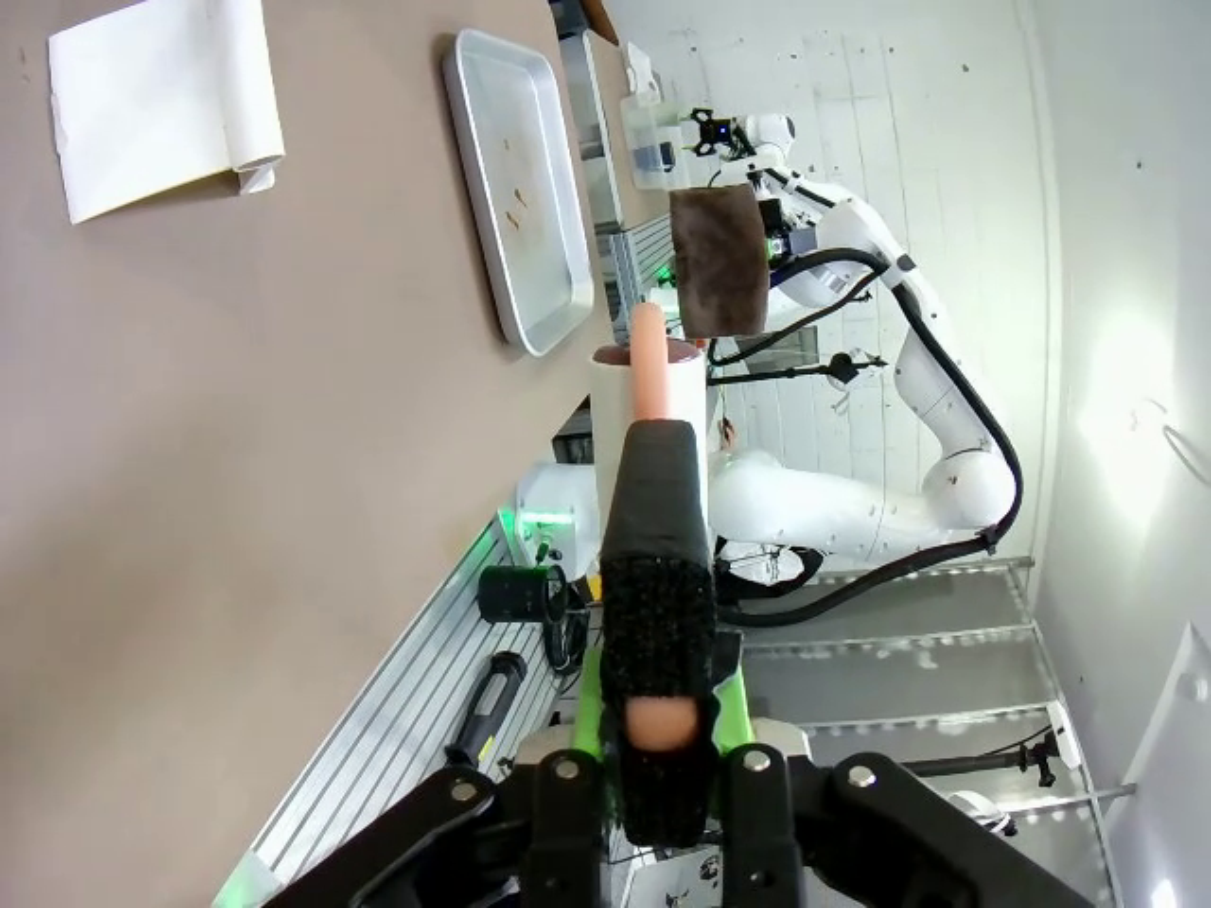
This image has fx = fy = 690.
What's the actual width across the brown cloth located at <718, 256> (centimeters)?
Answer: Somewhere near 10.1 cm.
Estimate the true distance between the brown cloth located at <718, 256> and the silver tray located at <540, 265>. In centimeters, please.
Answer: That's roughly 22.0 cm.
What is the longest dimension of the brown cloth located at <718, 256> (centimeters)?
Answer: around 16.3 cm
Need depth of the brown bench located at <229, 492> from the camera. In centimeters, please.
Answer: The depth is 34.3 cm.
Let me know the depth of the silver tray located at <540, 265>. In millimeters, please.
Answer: 802 mm from the camera.
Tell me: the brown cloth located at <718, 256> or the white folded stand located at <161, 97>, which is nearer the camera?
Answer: The white folded stand is closest.
